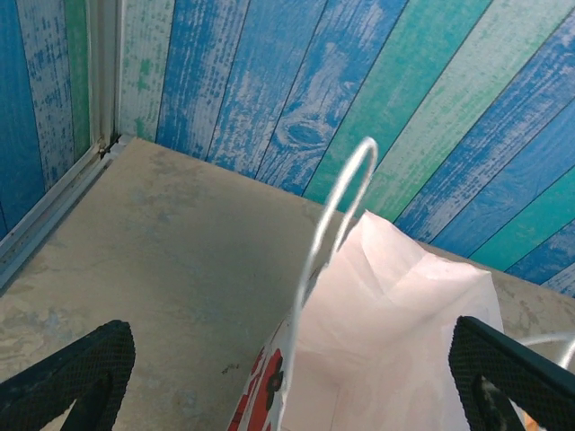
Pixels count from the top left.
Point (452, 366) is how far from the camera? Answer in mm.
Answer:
95 mm
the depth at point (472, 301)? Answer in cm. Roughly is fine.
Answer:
25 cm
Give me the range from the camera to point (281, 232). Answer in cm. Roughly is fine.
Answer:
58 cm
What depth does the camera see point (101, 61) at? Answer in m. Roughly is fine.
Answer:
0.51 m
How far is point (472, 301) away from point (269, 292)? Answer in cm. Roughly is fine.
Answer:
30 cm
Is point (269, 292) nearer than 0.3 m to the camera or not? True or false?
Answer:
false
